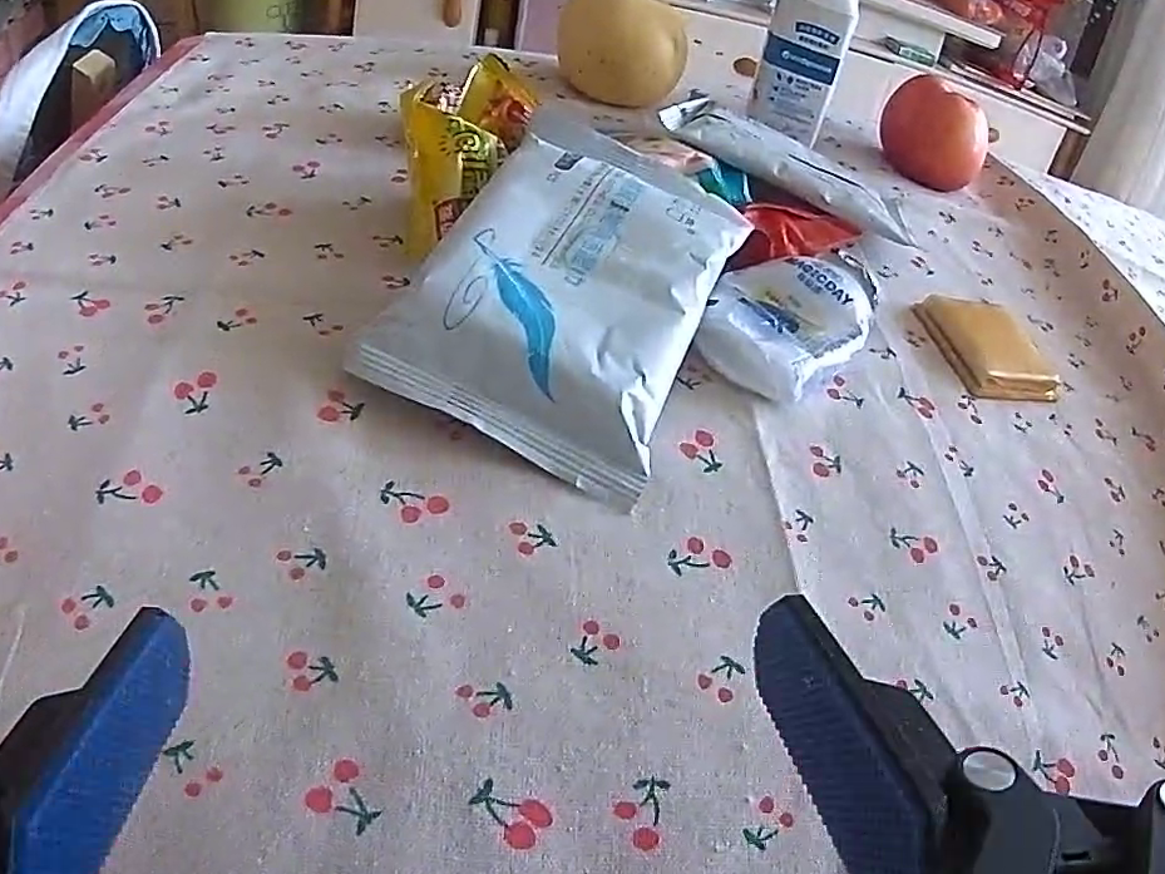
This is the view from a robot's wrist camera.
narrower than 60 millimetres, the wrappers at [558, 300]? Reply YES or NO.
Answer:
NO.
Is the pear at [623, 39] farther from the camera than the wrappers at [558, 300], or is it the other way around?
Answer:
The pear.
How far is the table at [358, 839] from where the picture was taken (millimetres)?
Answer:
138 millimetres.
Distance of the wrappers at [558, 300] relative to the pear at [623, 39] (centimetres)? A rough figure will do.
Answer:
25 centimetres.
